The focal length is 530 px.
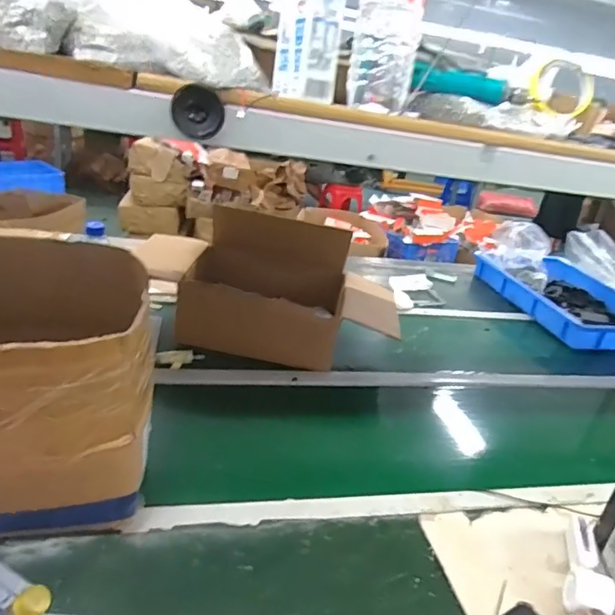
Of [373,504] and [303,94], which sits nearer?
[303,94]

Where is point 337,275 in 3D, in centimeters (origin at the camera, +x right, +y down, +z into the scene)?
(7.3, -7.8, 131.1)

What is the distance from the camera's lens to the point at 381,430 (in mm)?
1136

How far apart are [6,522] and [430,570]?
1.757ft

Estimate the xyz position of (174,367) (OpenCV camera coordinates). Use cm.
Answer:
(-26.2, 11.9, 105.0)

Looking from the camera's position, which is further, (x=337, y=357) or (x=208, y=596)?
(x=337, y=357)

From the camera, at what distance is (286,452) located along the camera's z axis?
1.000 metres

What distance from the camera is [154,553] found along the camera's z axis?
2.174ft

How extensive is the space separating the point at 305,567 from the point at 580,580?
35.3 cm

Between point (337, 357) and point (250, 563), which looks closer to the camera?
point (250, 563)

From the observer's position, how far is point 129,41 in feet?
1.698

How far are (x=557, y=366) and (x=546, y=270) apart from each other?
519 millimetres

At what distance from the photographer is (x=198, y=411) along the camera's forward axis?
1.012m

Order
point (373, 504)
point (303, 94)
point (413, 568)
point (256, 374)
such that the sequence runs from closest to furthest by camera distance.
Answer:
point (303, 94)
point (413, 568)
point (373, 504)
point (256, 374)

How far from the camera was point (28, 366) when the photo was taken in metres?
0.531

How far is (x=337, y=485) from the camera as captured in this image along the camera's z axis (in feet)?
3.166

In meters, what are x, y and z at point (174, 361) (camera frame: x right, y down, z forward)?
(-0.261, 0.106, 1.045)

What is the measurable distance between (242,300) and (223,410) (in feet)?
0.727

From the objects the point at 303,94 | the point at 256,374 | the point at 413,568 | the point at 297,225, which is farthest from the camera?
the point at 297,225

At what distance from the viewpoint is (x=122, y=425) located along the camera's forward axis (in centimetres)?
61.0

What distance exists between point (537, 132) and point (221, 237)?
0.703m

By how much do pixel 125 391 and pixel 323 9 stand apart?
0.451m

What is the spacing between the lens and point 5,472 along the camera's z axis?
58.0 cm
